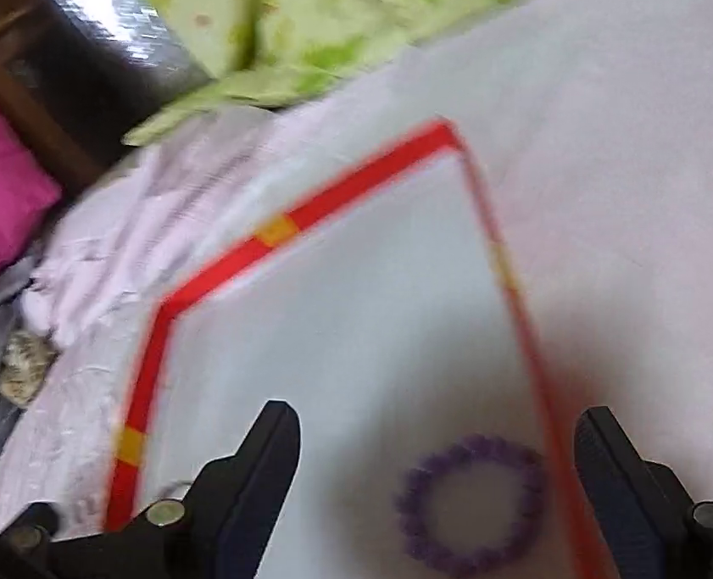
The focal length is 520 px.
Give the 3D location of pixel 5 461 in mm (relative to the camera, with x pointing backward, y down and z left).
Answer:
(-576, 237, 497)

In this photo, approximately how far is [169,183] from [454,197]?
38.0 centimetres

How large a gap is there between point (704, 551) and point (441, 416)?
5.84 inches

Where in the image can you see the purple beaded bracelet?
(470, 507)

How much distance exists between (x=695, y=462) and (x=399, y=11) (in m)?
0.583

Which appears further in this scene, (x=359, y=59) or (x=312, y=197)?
(x=359, y=59)

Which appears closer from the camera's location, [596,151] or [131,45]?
[596,151]

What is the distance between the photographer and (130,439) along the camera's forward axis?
1.047ft

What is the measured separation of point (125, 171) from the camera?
67.1 cm

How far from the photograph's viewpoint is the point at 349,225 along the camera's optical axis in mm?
332

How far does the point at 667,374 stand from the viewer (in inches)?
6.40

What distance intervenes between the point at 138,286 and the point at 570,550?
0.548 meters

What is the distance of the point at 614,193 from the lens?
0.736ft

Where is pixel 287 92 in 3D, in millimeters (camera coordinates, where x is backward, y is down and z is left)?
(-604, -238, 89)

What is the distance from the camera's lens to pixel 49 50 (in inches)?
33.95

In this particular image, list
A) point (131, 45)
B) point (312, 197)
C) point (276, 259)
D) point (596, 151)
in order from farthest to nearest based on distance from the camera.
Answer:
point (131, 45) > point (276, 259) > point (312, 197) > point (596, 151)

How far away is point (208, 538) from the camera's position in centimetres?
7.5

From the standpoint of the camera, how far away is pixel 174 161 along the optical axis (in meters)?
0.563
